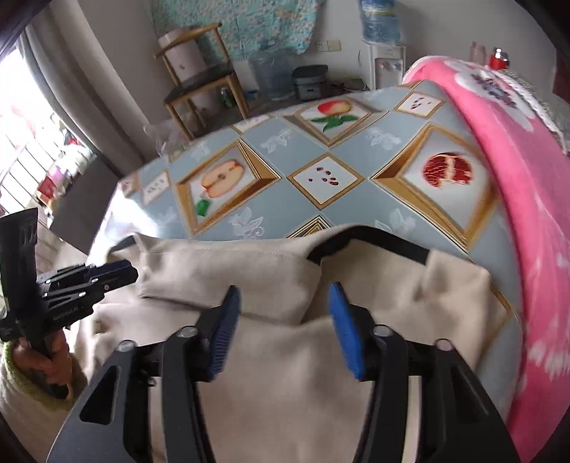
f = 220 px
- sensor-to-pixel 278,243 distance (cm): 19.1
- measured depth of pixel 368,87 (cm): 125.7
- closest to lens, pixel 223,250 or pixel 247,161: pixel 223,250
